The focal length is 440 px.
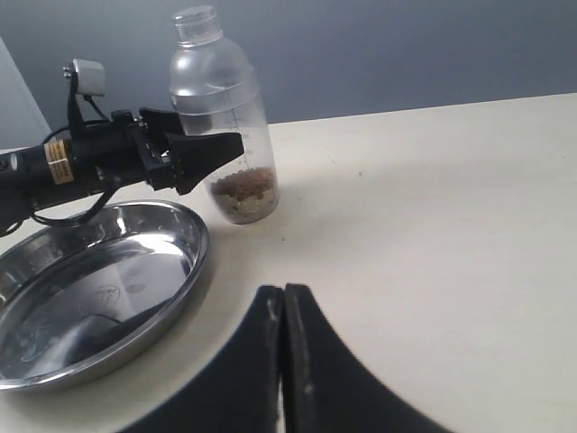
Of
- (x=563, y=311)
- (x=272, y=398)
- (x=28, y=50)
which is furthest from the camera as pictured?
(x=28, y=50)

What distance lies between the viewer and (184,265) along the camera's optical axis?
41.8 centimetres

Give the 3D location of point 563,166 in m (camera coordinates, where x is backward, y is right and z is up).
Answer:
(-0.435, 0.267, 0.031)

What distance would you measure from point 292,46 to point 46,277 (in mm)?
666

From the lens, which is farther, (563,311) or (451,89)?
(451,89)

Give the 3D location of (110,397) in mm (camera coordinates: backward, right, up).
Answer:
(-315, -124, -140)

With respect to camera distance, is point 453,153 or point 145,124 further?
point 453,153

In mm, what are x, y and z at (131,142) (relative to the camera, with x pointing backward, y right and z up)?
(-369, -129, 47)

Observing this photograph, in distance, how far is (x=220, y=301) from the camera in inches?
14.82

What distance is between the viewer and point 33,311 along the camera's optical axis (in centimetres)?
41.2

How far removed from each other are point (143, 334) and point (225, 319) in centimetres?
6.5

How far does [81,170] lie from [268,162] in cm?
17.0

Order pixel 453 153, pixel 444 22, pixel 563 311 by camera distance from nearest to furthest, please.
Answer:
pixel 563 311 < pixel 453 153 < pixel 444 22

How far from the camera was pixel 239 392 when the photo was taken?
0.07 m

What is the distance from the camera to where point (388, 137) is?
1.830 feet

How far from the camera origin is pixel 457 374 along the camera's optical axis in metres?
0.28

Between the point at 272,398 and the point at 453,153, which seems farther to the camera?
the point at 453,153

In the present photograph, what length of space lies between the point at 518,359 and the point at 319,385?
0.858ft

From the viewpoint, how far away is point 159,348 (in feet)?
1.13

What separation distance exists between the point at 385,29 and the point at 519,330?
0.69 m

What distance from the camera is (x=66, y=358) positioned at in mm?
359

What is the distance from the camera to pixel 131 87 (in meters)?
1.13

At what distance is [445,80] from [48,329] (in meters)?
0.80
